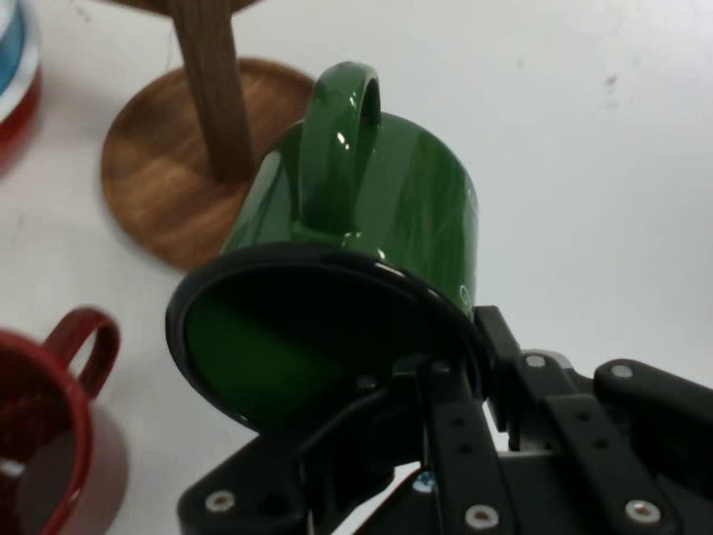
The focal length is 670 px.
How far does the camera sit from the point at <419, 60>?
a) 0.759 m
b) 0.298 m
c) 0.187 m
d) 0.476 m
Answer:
d)
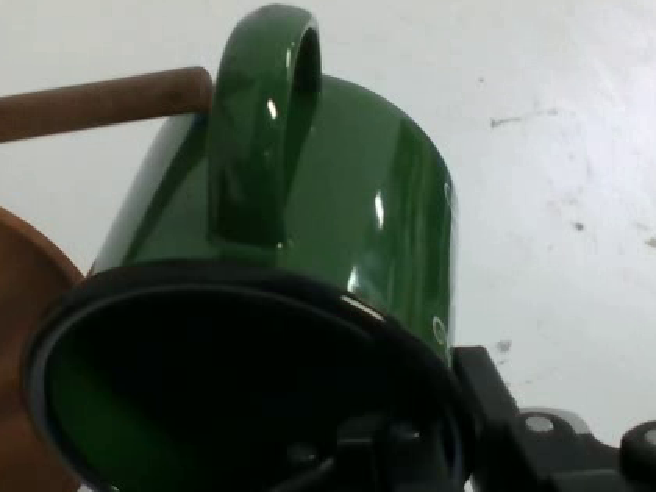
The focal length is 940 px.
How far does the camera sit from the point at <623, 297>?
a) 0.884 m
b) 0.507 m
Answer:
b)
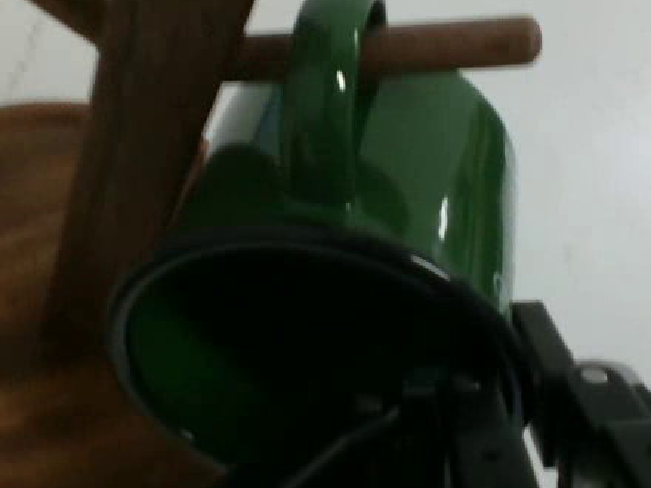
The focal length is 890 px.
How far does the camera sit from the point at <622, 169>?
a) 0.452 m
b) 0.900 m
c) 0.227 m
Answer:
a)
